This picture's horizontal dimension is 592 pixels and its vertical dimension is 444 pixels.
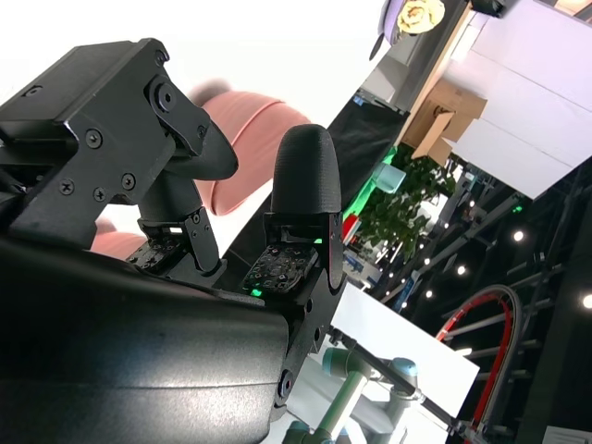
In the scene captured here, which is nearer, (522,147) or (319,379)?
(319,379)

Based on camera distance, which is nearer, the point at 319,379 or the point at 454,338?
the point at 319,379

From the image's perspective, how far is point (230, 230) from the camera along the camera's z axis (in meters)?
0.62

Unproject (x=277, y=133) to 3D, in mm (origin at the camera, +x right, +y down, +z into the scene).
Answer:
(-19, -78, 314)

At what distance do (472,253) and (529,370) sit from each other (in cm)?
167.7

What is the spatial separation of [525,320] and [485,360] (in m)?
0.89

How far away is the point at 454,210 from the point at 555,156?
3.02 m

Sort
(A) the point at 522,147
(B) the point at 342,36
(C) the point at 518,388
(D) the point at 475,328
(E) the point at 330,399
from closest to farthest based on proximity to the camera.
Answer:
1. (B) the point at 342,36
2. (E) the point at 330,399
3. (A) the point at 522,147
4. (C) the point at 518,388
5. (D) the point at 475,328

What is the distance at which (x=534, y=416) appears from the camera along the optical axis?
10.722 ft

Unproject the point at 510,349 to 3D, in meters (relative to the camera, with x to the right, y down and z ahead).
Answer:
(2.337, 1.379, 3.995)

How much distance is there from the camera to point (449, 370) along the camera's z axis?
202.1cm

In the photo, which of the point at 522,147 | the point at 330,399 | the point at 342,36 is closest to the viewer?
the point at 342,36

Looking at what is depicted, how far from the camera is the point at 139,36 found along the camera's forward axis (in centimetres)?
22.4

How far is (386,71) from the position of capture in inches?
80.94

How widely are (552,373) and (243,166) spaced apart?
4.07 meters

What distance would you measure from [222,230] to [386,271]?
5294 millimetres

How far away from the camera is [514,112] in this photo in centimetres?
215.6

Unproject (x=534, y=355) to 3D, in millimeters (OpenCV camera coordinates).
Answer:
(2575, 1435, 3945)

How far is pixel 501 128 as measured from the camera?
7.442 feet

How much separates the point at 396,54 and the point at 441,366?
1.75m

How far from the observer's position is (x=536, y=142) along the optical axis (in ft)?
7.35

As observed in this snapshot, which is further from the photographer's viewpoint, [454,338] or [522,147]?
[454,338]

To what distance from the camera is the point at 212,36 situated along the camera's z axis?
290 millimetres
